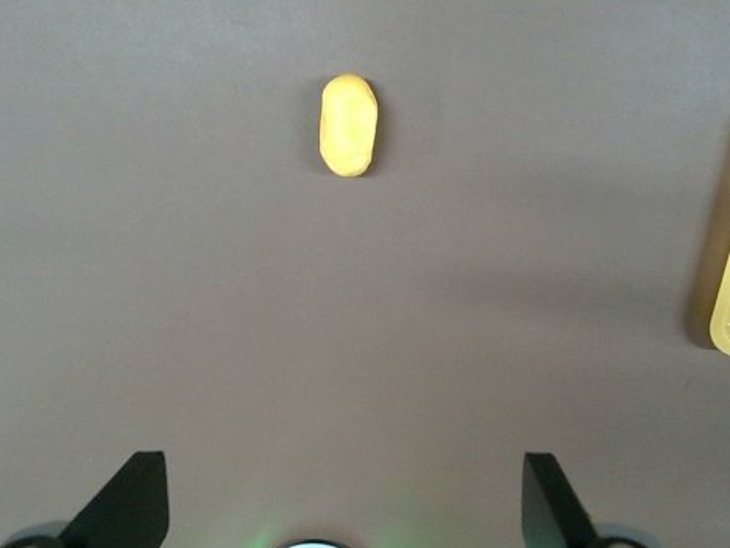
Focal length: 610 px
**Question:** Estimate the distance between the camera and the surface at column 270, row 445. A rough figure will do.
**Answer:** About 70cm.

**Question:** i need the depth for the surface at column 435, row 233
A rough figure will do.
**Answer:** About 62cm.

**Question:** Estimate how far from the lens the surface at column 699, row 250 is. A rough figure will do.
**Answer:** About 60cm.

**Question:** For this image, determine the depth of the surface at column 375, row 216. A rough figure will do.
**Answer:** About 62cm.

**Question:** How far does the surface at column 554, row 308 lie from the point of view of this shot? A rough figure will do.
**Answer:** About 63cm.

**Question:** Quick one: depth of the surface at column 454, row 517? A rough figure will do.
**Answer:** About 71cm.

